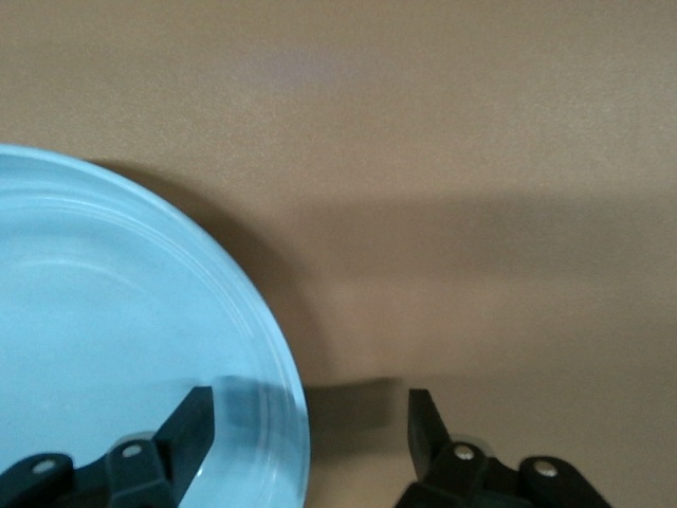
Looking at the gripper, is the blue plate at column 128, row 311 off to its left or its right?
Left.
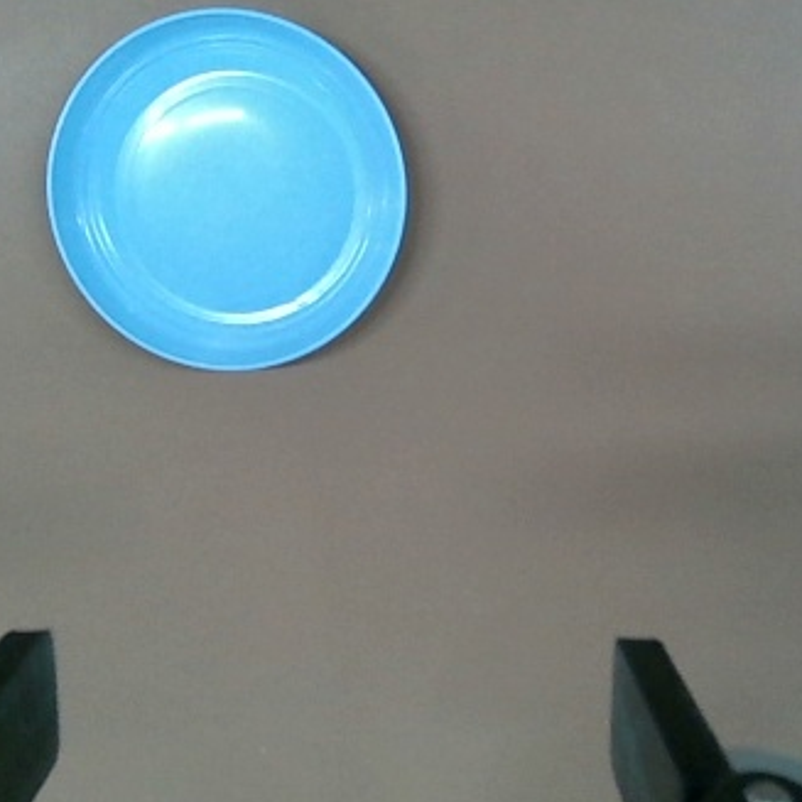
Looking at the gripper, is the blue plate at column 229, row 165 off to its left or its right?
Left.
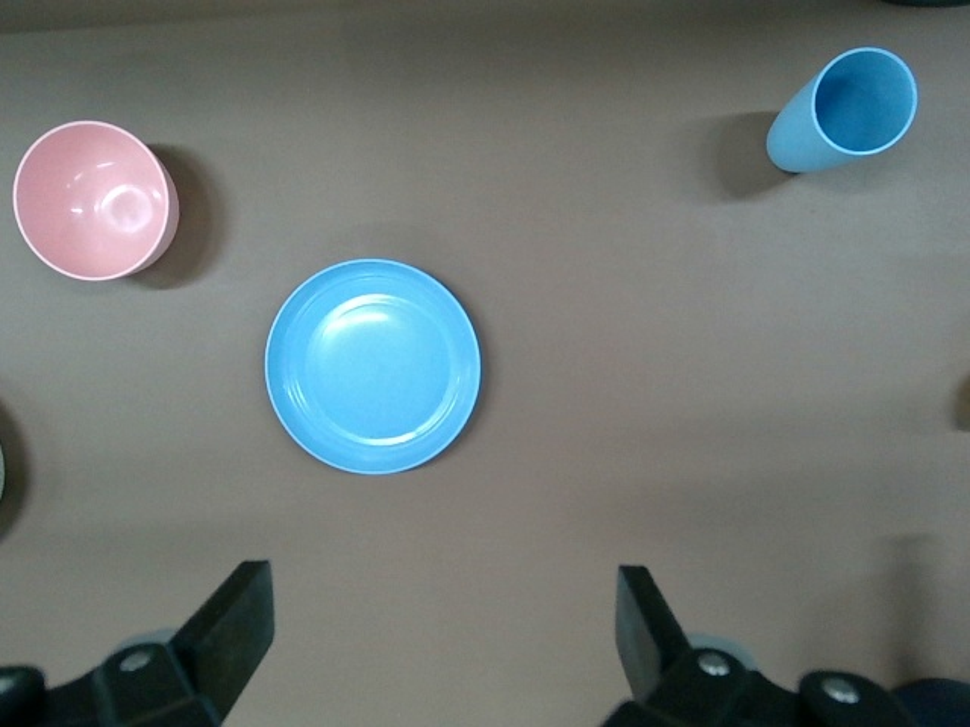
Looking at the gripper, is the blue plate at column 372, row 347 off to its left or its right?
Left.
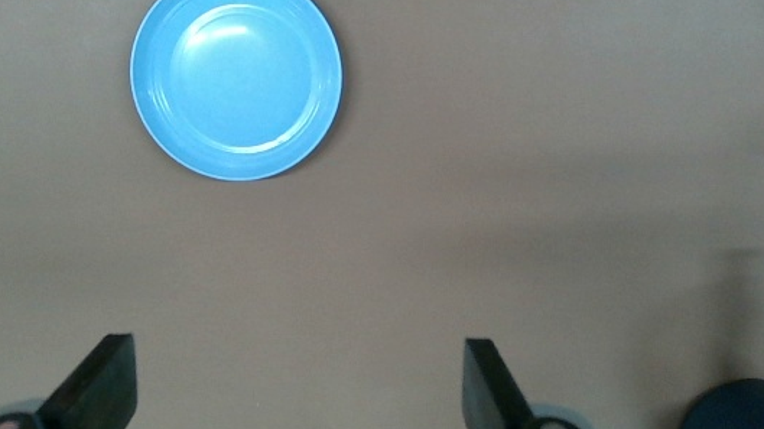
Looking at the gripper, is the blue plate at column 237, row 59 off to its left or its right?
Left.
